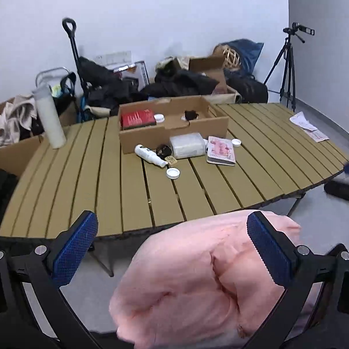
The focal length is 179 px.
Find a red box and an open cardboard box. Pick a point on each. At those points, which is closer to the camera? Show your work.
Red box: pixel (138, 118), depth ~ 55.9 cm
Open cardboard box: pixel (173, 131), depth ~ 46.3 cm
Compare the depths: 46.3 < 55.9
Answer: open cardboard box
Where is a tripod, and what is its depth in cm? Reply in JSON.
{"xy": [287, 66], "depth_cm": 96.7}
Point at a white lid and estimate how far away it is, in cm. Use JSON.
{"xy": [159, 117], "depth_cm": 59.6}
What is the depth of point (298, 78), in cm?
191.6
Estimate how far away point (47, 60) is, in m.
0.84
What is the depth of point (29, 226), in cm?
28.5
